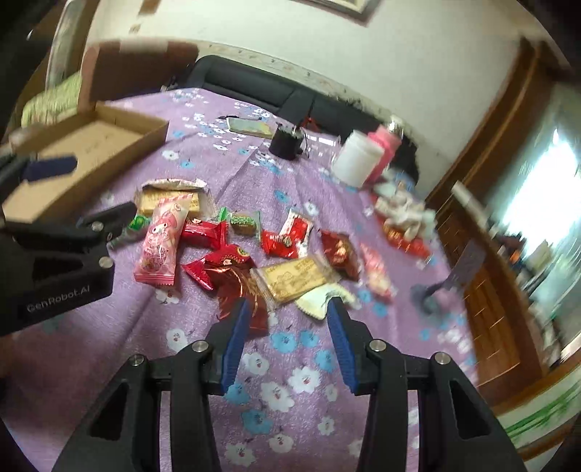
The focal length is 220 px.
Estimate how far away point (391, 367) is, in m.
0.062
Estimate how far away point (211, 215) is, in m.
0.235
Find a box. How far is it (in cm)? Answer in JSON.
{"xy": [118, 128], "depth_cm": 27.1}
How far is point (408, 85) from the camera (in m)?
1.154
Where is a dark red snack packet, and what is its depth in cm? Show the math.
Pixel: (340, 253)
Opposite edges: (330, 231), (352, 279)
Apparent size = sqrt((352 - 330)^2 + (279 - 231)^2) = 53 px
Real size ≈ 6.6 cm
Distance from the camera = focal length * real size / apparent size = 220 * 6.6 / 53 = 27.4 cm
